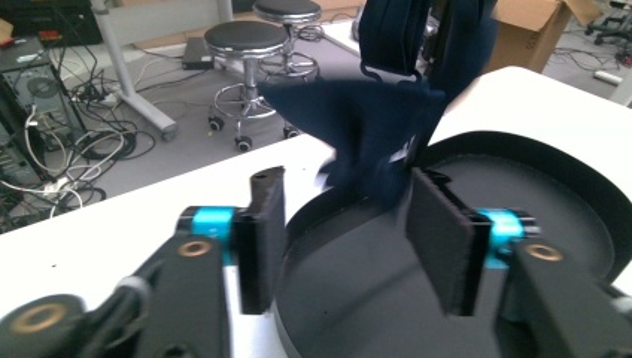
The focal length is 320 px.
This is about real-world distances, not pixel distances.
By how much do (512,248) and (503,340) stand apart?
0.071ft

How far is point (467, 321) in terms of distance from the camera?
20.4 cm

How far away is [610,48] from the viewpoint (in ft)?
8.734

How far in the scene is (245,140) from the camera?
4.488 ft

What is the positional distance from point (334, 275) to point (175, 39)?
95.47 inches

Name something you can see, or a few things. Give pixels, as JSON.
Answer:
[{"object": "dark cloth", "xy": [373, 126]}]

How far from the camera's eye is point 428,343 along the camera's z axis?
7.55 inches

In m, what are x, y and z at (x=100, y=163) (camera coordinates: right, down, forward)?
(-0.832, -0.061, 1.241)

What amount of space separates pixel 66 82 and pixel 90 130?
1.897ft

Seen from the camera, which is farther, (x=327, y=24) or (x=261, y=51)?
(x=327, y=24)

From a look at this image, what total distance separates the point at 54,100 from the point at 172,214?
1310mm

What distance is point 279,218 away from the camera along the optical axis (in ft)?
0.316

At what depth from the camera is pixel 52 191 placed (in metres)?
1.104

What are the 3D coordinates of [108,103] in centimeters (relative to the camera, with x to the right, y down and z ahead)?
(-100.9, -36.6, 155.8)

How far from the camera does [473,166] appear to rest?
322 millimetres

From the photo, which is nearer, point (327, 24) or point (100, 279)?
point (100, 279)

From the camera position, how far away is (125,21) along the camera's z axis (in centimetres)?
139.4

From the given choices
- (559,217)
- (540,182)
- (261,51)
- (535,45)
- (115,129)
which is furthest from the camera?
(535,45)
